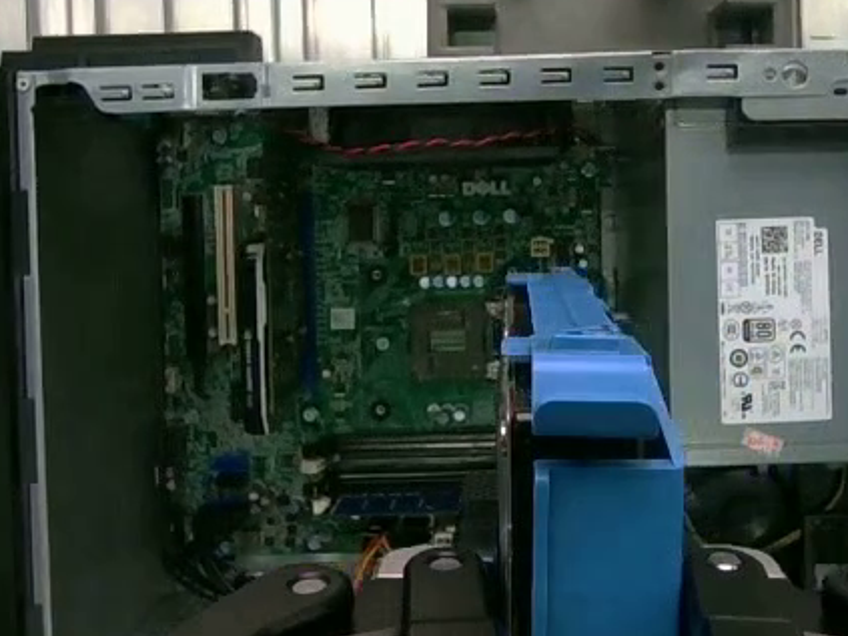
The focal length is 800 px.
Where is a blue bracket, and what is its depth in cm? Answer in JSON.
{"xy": [606, 506], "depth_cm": 11.0}
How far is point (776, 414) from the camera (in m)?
0.30
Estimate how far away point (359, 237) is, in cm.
43.9
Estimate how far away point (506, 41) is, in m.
0.45
